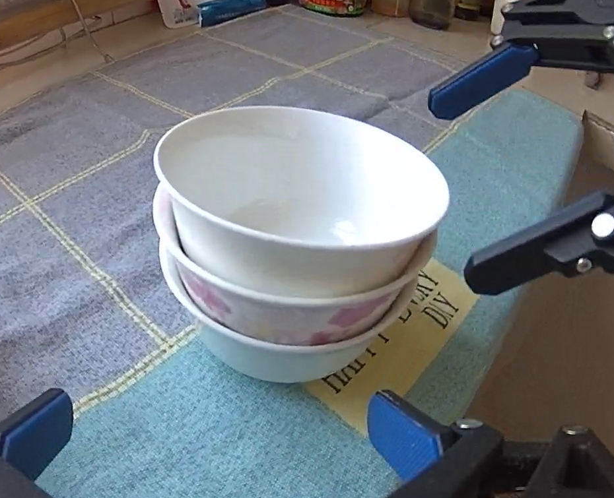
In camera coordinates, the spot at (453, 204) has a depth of 33.2 cm.
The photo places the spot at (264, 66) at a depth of 47.3 cm.
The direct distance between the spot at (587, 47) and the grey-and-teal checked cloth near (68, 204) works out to 30.3 cm.
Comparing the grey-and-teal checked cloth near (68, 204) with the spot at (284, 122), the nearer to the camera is the spot at (284, 122).
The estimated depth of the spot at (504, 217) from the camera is 33.0 cm.
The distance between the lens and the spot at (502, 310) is 26.5 cm.
